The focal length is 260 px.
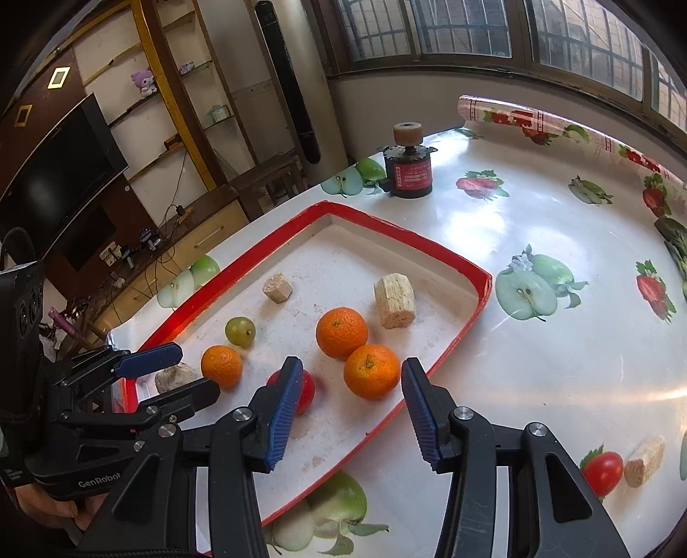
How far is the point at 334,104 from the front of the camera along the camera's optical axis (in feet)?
5.547

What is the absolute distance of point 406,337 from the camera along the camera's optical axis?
0.190 metres

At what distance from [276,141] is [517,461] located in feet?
7.343

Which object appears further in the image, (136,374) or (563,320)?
(563,320)

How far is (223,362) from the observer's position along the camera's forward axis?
0.587ft

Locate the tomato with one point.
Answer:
[307,388]

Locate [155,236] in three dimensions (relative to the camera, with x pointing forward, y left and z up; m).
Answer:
(1.419, 1.332, 0.403)

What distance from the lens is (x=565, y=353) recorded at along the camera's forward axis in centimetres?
14.8

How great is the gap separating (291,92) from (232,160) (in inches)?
27.09

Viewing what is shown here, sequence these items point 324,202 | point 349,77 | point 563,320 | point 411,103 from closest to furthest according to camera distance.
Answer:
point 563,320, point 324,202, point 411,103, point 349,77

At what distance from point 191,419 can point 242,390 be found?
5.9cm

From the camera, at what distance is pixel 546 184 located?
28.0 cm

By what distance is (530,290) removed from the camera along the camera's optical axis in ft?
0.622

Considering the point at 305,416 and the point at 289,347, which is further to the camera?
the point at 289,347

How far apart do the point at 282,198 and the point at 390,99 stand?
45.12 inches

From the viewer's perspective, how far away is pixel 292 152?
5.819 ft

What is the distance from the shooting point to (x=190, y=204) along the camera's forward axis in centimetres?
168.1

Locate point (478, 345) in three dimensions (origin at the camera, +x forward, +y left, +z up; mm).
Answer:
(175, -93, -36)
